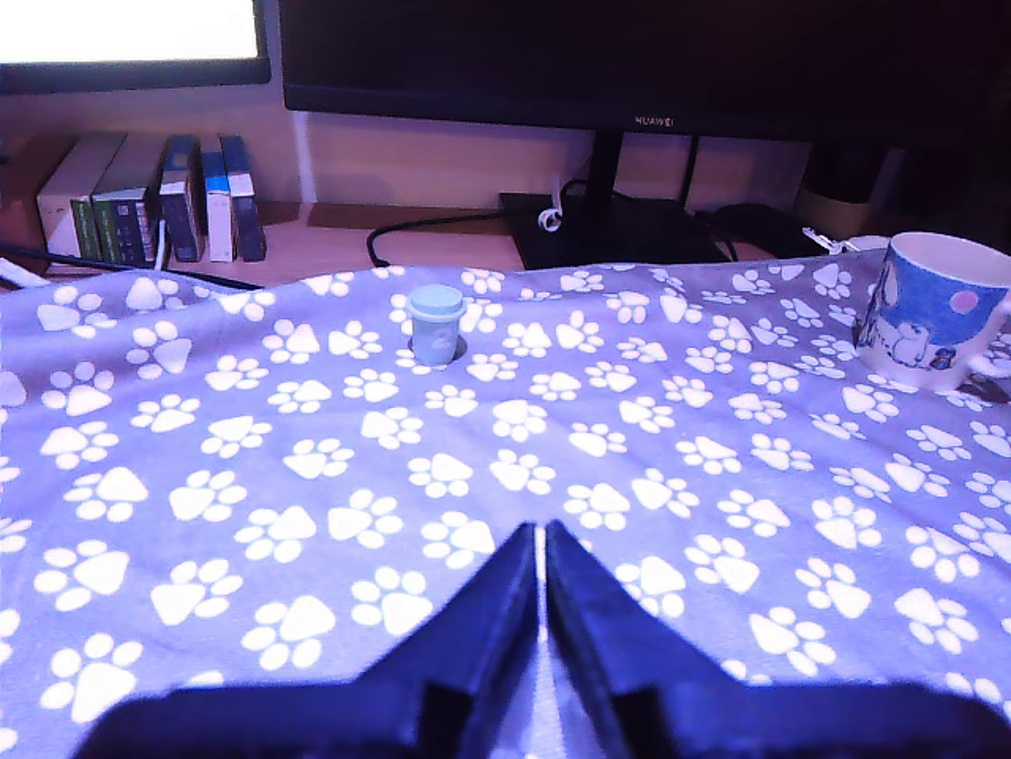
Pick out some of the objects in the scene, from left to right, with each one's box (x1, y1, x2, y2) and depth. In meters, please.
1. black computer monitor: [0, 0, 270, 95]; 0.436 m
2. paw print blanket: [0, 253, 1011, 757]; 0.301 m
3. small book: [36, 133, 125, 259]; 0.473 m
4. small book: [92, 133, 166, 266]; 0.474 m
5. small book: [160, 136, 205, 262]; 0.491 m
6. small book: [202, 150, 235, 262]; 0.512 m
7. small book: [221, 136, 267, 262]; 0.522 m
8. black computer monitor: [280, 0, 1009, 259]; 0.551 m
9. small light blue container: [406, 285, 468, 365]; 0.387 m

